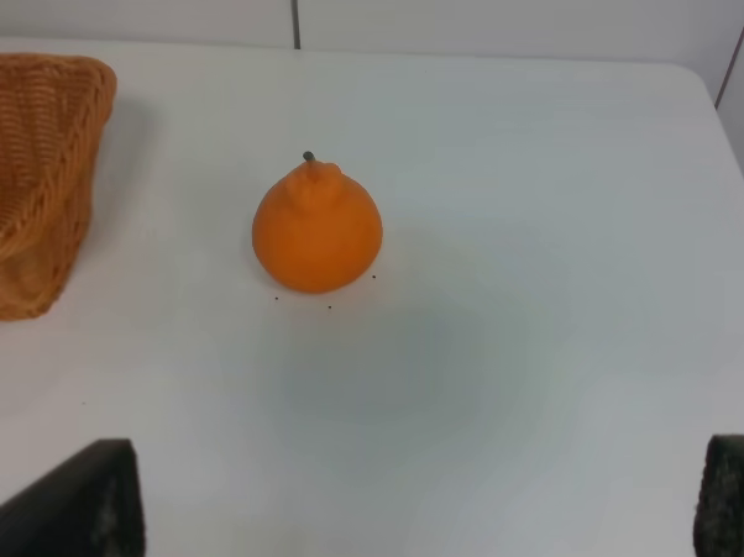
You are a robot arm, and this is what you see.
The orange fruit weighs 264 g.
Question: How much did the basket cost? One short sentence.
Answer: I can't tell the basket's price from the photo.

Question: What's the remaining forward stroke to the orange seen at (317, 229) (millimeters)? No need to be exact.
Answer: 329

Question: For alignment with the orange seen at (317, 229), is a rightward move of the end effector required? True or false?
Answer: False.

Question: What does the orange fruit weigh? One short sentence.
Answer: The orange fruit weighs 264 g.

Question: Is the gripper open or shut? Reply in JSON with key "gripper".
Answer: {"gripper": "open"}

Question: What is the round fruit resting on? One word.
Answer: Table

